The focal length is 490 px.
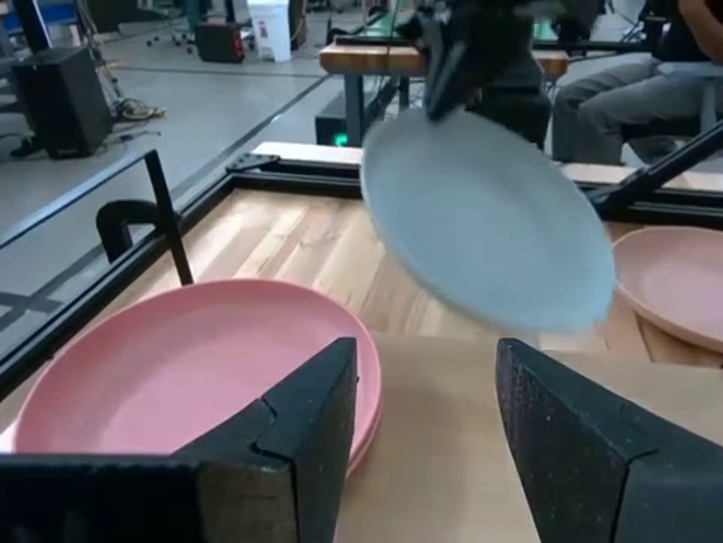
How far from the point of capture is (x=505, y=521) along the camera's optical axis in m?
0.25

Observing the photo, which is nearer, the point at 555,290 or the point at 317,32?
the point at 555,290

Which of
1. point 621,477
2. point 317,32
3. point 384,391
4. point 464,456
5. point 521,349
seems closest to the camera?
point 621,477

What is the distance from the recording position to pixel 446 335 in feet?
1.43

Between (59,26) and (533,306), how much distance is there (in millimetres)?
5219

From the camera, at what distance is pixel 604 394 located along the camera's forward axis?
0.244 feet

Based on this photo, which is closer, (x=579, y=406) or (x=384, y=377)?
(x=579, y=406)

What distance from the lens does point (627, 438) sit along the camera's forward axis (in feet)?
0.20

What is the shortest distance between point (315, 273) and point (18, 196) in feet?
9.74

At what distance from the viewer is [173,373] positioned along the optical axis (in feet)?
1.07

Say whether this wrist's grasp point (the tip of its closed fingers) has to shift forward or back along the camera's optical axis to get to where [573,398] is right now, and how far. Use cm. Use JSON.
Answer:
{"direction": "back", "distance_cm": 3.6}

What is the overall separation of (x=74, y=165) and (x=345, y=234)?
3.21 m

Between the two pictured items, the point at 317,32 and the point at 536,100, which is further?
the point at 317,32

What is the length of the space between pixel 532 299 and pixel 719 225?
16.74 inches

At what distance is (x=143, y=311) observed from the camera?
0.35m

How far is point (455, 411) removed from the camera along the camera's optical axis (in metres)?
0.31

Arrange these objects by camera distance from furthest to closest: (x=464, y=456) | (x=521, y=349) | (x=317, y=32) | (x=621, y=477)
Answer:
(x=317, y=32), (x=464, y=456), (x=521, y=349), (x=621, y=477)

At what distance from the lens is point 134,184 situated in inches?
111.87

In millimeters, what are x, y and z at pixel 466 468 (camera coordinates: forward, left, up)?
(276, -60, -113)

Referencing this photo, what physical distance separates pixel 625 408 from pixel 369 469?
23.1 cm

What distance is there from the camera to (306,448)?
6.2 centimetres

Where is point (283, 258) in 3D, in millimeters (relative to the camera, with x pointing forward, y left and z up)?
(552, 86, 14)

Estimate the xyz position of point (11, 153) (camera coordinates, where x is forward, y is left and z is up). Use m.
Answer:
(3.383, 2.340, 0.792)

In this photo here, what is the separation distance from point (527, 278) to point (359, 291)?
0.21 metres

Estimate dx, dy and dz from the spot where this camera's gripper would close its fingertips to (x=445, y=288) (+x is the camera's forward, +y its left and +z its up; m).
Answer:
(0.176, -0.033, 0.010)

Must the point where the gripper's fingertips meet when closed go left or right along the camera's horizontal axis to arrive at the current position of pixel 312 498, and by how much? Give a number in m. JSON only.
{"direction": "left", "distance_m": 0.023}

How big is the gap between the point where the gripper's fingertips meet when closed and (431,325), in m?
0.34
